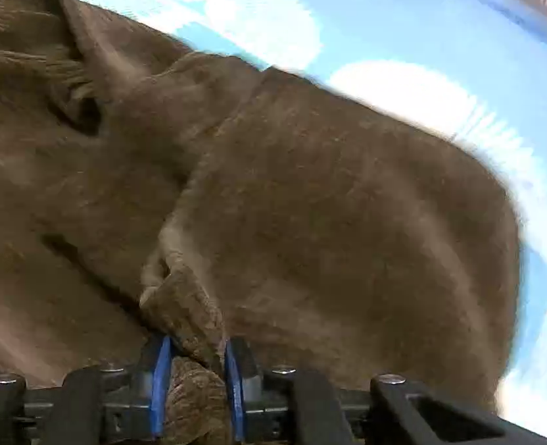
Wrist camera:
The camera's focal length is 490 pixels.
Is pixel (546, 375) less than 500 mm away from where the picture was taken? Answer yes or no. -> Yes.
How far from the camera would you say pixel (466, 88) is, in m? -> About 0.556 m.
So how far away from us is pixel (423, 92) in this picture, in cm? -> About 51.1 cm.
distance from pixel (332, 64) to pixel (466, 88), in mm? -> About 188 mm.
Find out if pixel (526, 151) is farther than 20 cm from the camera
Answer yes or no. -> Yes.
